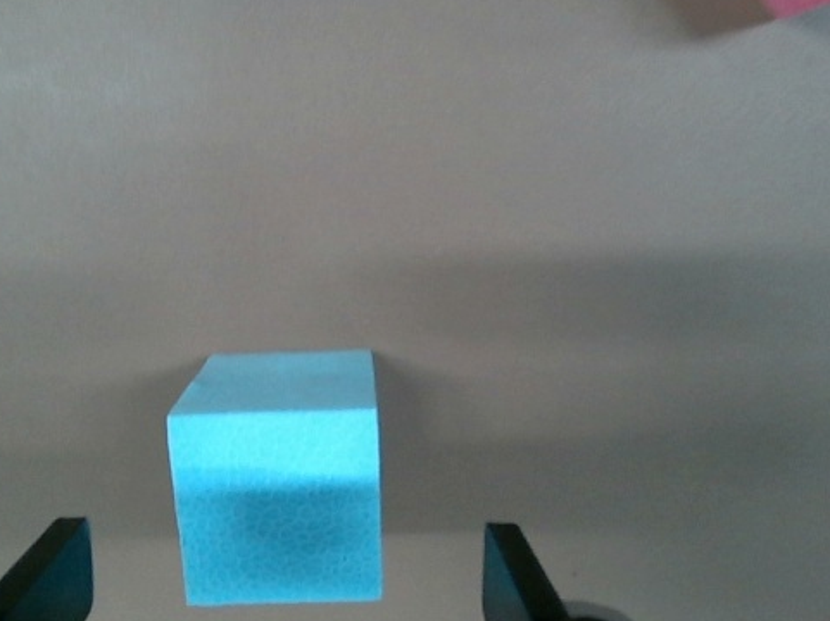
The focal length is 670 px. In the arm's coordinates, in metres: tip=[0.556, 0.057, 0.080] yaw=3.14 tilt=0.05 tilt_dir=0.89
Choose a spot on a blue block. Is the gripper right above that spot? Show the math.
Blue block: at (273, 433)
Spot straight below the gripper: (300, 496)
Error right in the image ≈ -0.007 m
Error up in the image ≈ 0.018 m
Image right, in the arm's axes = (cos(yaw), sin(yaw)) = (cos(3.14), sin(3.14)) = (-1.000, 0.002)
Image up, in the arm's axes = (-sin(yaw), cos(yaw)) = (-0.002, -1.000)
Move = error right × image right + error up × image up = -0.007 × (-1.000, 0.002) + 0.018 × (-0.002, -1.000) = (0.007, -0.018) m
New position = tip + move = (0.556, 0.057) + (0.007, -0.018) = (0.563, 0.039) m
Distance to move = √(0.007² + (-0.018)²) = 0.019 m
Lined up (within 0.02 m)? 0.019 < 0.02, so yes
